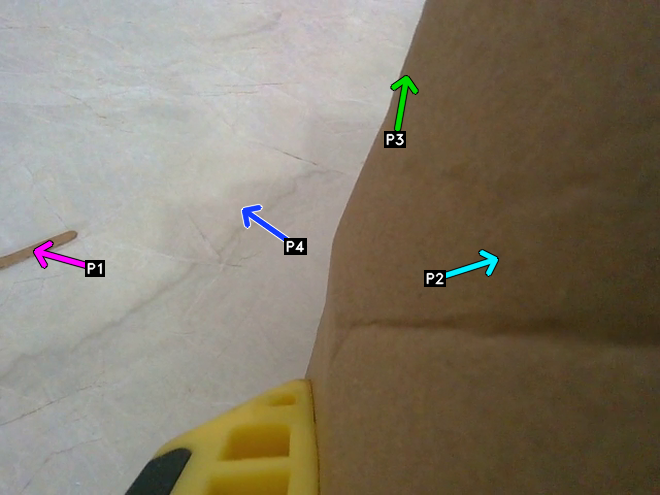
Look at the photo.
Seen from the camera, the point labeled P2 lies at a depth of 0.050 metres.
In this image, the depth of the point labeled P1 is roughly 0.146 metres.
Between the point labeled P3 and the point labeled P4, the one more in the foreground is the point labeled P3.
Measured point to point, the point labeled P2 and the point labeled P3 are 0.040 metres apart.
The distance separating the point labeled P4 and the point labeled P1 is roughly 0.078 metres.
